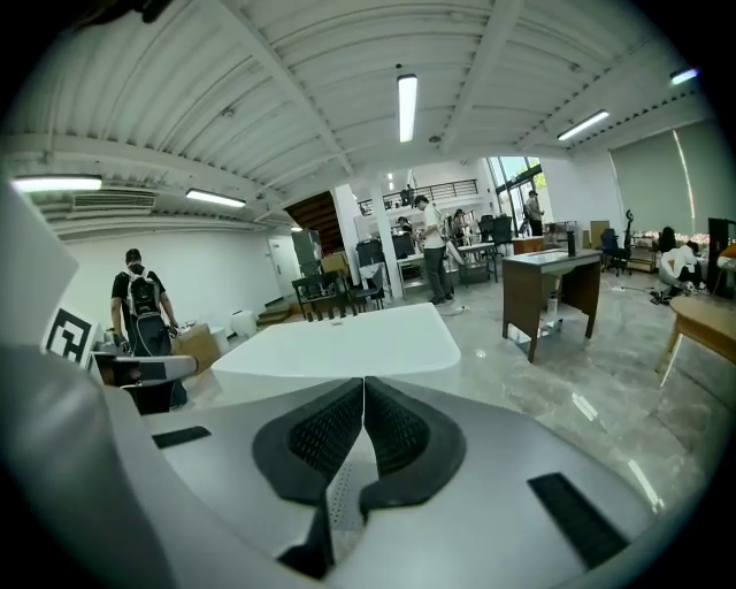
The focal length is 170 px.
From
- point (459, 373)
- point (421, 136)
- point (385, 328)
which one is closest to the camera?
point (459, 373)

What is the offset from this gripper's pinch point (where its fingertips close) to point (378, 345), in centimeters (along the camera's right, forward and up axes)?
(7.1, 71.5, -21.7)

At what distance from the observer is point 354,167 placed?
10.176 feet

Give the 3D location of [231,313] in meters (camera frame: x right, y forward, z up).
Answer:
(-3.030, 3.338, -0.523)

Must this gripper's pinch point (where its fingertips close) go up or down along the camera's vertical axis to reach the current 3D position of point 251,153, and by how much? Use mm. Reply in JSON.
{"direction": "up", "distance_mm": 2017}

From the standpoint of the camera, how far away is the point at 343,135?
81.00 inches

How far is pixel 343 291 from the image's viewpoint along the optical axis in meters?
3.638

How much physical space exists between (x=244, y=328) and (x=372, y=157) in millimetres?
4363

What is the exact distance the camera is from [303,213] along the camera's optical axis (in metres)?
4.257

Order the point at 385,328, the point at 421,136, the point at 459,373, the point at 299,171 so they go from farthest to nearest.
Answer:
the point at 299,171 → the point at 421,136 → the point at 385,328 → the point at 459,373

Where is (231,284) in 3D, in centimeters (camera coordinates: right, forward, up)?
(-312.6, 346.0, 13.2)

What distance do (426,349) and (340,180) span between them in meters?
3.614

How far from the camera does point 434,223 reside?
2431 millimetres

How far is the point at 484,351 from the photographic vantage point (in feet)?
4.285

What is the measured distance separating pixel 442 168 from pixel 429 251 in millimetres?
5078

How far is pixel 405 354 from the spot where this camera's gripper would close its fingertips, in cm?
64.9

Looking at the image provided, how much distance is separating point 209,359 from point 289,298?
3154mm

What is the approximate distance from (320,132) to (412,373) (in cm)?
271.6

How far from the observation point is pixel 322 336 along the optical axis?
3.579 ft

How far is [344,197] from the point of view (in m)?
4.144

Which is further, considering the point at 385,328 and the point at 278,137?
the point at 278,137

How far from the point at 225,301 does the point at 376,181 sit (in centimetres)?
412.6

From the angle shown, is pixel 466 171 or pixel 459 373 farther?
pixel 466 171

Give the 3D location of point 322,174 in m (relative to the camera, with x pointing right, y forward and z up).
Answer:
(-0.897, 3.161, 2.418)

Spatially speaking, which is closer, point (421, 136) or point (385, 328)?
point (385, 328)

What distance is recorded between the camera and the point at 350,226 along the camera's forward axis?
13.902 feet

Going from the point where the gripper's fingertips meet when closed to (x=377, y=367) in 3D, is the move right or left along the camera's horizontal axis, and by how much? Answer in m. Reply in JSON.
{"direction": "right", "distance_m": 0.054}
